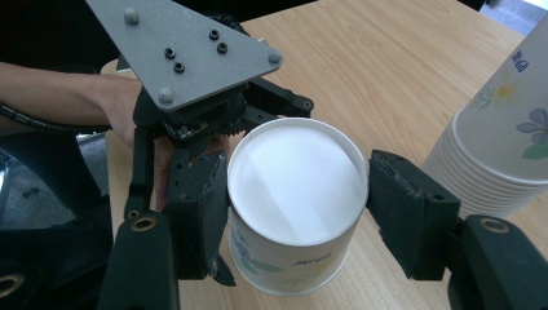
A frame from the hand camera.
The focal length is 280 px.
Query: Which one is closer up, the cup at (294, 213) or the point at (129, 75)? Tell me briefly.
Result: The cup at (294, 213), I think.
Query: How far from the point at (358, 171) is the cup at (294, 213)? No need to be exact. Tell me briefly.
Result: Roughly 1 in in a straight line.
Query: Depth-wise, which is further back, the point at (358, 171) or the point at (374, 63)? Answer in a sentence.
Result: The point at (374, 63) is more distant.
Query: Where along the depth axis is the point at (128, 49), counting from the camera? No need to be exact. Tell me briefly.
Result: Estimated at 4 in.
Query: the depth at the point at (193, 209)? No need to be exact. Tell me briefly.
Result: 3 in or so.
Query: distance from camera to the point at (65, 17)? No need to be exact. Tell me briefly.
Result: Close to 35 in.
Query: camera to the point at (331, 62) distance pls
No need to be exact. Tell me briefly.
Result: Approximately 16 in.
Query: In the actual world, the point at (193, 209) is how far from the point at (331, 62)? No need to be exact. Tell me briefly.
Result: Roughly 15 in.
